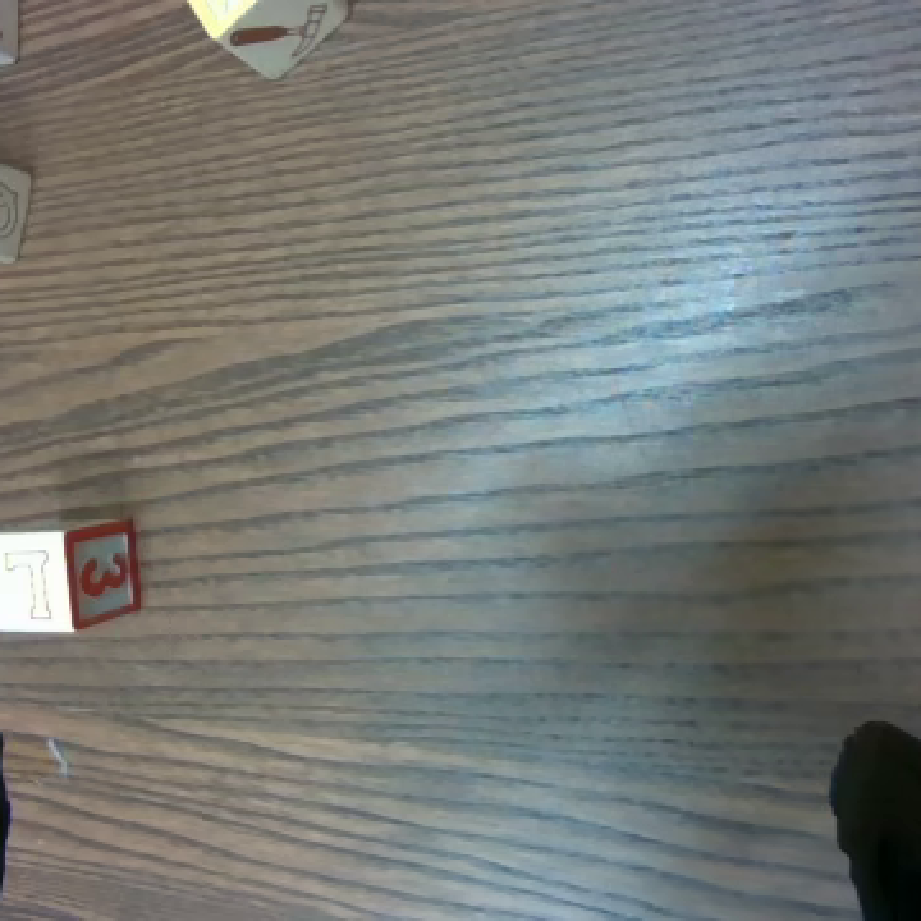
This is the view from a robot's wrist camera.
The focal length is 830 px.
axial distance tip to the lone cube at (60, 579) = 12.7 cm
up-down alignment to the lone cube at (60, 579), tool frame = down: 5.8 cm
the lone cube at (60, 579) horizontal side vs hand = left
